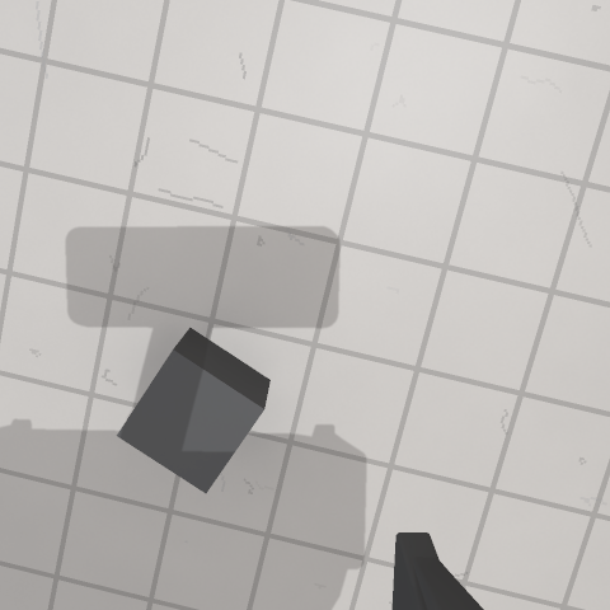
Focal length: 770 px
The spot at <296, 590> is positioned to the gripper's right.
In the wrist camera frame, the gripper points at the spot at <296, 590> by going down.
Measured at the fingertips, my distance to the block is 3 inches.
